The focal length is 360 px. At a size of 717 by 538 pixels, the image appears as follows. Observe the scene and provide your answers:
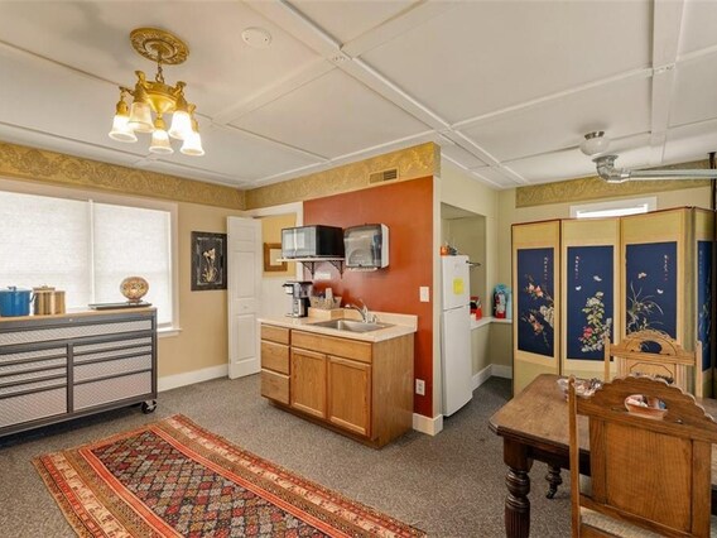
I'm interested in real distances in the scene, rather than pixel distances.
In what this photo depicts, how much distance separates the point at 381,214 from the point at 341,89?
1.59 meters

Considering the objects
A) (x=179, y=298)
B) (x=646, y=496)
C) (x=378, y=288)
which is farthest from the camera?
(x=179, y=298)

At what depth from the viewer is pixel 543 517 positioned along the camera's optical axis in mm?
2248

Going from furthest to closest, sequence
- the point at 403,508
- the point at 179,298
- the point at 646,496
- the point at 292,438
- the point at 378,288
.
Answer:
the point at 179,298, the point at 378,288, the point at 292,438, the point at 403,508, the point at 646,496

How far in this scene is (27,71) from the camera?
203 cm

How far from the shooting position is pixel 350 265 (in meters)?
3.76

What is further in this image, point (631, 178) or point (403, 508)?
point (631, 178)

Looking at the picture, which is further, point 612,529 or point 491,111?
point 491,111

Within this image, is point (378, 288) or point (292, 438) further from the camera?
point (378, 288)

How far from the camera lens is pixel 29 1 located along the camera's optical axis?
4.90ft

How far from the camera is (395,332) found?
321cm

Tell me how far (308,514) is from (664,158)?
4477 mm

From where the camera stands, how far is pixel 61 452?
280cm

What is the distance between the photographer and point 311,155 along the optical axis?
11.9 feet

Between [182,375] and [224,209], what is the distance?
2.27m

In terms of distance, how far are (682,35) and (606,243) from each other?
2008mm

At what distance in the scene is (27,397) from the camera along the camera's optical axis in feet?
9.69

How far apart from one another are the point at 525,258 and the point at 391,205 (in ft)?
5.07

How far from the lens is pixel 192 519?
6.89ft

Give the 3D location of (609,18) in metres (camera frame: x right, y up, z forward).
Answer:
(1.10, 1.11, 1.67)

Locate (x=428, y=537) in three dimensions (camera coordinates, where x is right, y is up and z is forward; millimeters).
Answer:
(381, -1475, 2024)

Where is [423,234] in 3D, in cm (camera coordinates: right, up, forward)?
(59, 32, 341)

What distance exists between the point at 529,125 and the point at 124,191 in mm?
4131
